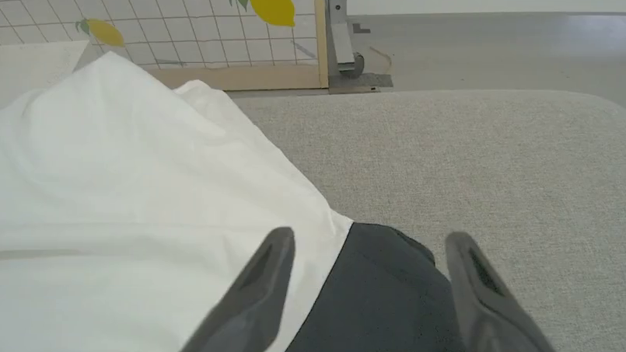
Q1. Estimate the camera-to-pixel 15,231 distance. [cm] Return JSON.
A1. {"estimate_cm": 25.2}

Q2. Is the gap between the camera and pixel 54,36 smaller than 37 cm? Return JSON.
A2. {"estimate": false}

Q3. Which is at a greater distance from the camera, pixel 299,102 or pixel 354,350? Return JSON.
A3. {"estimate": "pixel 299,102"}

